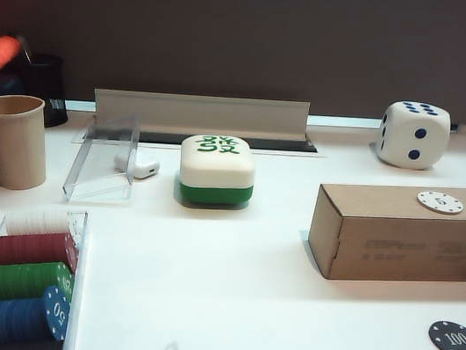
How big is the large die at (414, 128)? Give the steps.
True size: about 10.3 cm
Endpoints: (407, 167), (420, 102)
Apparent size = sqrt((420 - 407)^2 + (167 - 102)^2) = 66 px
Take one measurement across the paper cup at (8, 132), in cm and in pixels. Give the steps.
True size: about 10.9 cm
Endpoints: (8, 95), (9, 188)
Apparent size = sqrt((9 - 8)^2 + (188 - 95)^2) = 93 px
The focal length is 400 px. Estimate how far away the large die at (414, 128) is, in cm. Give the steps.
Depth = focal length * true size / apparent size = 400 * 10.3 / 66 = 62.4 cm
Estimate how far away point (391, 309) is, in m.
0.34
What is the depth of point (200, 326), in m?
0.31
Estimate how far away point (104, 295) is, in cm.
33.0
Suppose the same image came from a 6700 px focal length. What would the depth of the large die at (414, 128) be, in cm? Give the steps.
Depth = focal length * true size / apparent size = 6700 * 10.3 / 66 = 1045.6 cm
